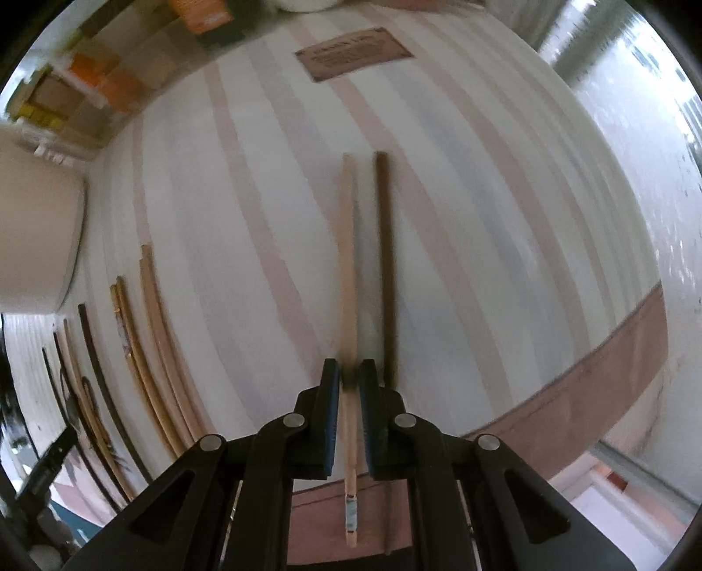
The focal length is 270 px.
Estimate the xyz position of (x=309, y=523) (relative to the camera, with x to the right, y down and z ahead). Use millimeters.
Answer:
(-29, 149, 133)

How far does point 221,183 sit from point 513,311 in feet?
0.574

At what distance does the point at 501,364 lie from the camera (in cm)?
12.4

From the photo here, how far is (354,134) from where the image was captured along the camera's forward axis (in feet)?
0.420

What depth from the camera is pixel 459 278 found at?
12.5 cm

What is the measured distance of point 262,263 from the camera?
0.434 feet

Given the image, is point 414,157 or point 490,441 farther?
point 414,157

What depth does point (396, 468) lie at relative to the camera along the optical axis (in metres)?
0.063

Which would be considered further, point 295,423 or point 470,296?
point 470,296

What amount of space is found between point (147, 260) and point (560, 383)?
0.267 meters

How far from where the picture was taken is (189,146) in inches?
5.36

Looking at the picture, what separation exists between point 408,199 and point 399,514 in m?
0.184

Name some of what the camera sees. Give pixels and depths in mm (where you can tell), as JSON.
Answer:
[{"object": "light wooden chopstick", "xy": [348, 263], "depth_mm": 127}, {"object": "brown label", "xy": [353, 52]}, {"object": "dark chopstick", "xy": [386, 263], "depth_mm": 128}]

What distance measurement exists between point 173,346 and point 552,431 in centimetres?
24.1

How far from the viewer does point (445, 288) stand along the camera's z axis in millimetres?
126

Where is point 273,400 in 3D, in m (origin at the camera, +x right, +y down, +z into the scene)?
(-0.042, 0.055, 0.133)

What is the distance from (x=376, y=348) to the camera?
0.422 ft

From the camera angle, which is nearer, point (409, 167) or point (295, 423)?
point (295, 423)
